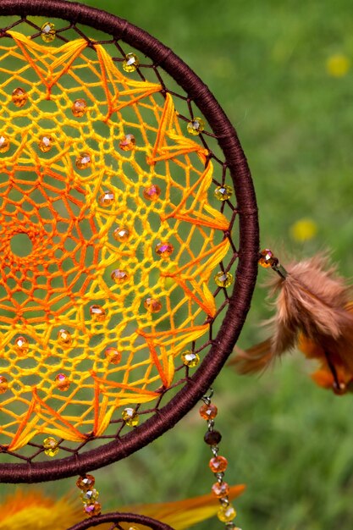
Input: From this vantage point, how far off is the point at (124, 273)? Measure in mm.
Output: Estimated at 473 millimeters.
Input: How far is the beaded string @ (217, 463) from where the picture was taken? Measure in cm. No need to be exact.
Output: That's 50 centimeters.
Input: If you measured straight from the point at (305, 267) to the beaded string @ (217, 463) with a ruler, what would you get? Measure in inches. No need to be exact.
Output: Just about 3 inches.
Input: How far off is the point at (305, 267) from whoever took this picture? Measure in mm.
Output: Estimated at 518 millimeters.
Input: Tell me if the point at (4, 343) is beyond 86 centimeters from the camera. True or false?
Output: False.
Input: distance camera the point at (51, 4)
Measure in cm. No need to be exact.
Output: About 46 centimeters from the camera.
